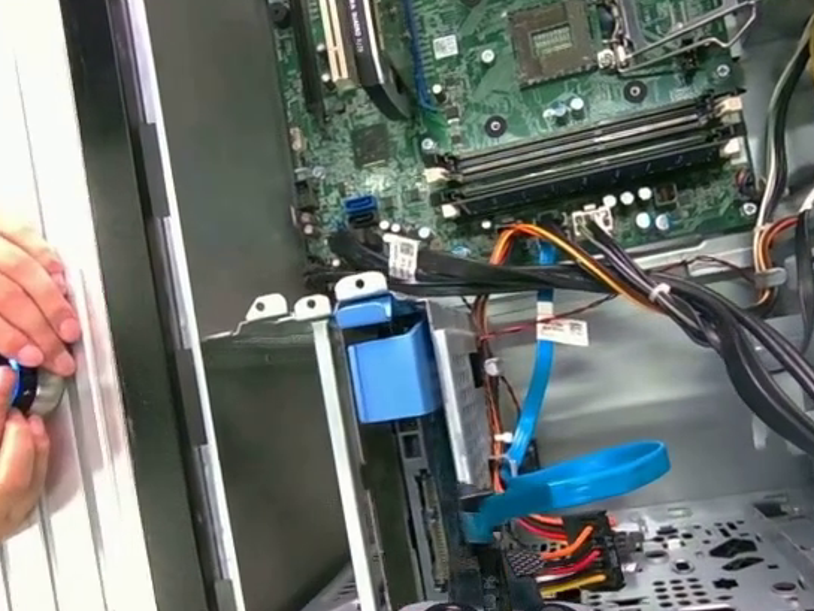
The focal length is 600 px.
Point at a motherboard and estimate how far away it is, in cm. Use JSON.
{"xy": [459, 109], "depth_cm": 33.0}
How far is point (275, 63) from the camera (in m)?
0.351
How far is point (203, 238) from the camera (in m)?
0.223
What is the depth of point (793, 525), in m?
0.289
